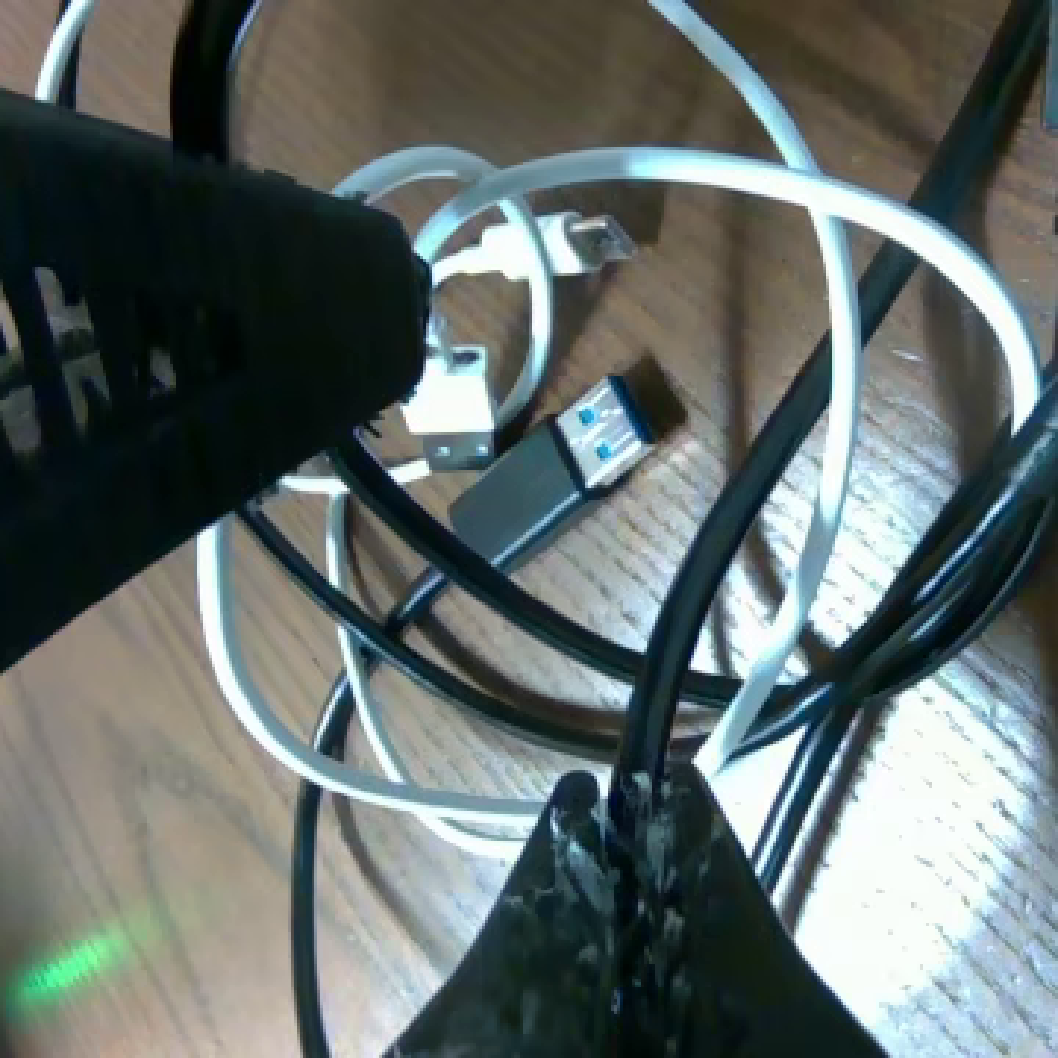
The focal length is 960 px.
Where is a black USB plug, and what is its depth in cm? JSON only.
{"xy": [580, 451], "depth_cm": 14.0}
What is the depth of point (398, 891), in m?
0.183
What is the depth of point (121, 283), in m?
0.065
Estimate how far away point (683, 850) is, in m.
0.076
